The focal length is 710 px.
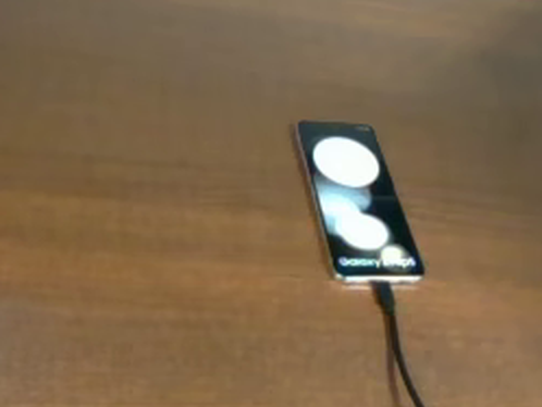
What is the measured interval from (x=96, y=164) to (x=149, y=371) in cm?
17.6

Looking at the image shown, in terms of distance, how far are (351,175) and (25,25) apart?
0.318 metres

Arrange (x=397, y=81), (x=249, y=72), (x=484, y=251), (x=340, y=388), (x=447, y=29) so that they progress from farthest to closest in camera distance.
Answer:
1. (x=447, y=29)
2. (x=397, y=81)
3. (x=249, y=72)
4. (x=484, y=251)
5. (x=340, y=388)

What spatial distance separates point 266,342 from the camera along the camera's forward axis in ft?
1.496

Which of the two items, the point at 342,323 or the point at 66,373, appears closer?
the point at 66,373

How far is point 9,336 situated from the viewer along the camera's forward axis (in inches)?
16.56

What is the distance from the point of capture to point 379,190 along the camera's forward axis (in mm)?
572

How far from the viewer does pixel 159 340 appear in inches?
17.33

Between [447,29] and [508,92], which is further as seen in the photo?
[447,29]

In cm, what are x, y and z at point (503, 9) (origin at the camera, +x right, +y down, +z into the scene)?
(28.2, -23.5, 84.9)

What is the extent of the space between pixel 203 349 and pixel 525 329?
9.26 inches

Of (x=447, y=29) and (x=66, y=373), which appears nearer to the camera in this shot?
(x=66, y=373)

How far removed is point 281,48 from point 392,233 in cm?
24.1

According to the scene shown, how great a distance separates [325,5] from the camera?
76.1 centimetres

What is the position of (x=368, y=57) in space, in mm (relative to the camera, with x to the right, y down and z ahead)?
(99, -147, 708)

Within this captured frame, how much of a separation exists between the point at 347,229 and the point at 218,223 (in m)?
0.097

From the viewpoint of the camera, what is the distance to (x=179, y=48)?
651mm

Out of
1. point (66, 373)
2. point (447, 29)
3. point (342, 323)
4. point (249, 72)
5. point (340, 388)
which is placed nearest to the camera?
point (66, 373)

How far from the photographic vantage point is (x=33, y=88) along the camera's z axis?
0.570m

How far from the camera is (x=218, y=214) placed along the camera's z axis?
20.54 inches

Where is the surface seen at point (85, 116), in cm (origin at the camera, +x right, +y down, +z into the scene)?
(-14.7, -6.9, 56.2)

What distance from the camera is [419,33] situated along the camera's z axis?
0.764 meters

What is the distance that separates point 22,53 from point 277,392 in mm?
362
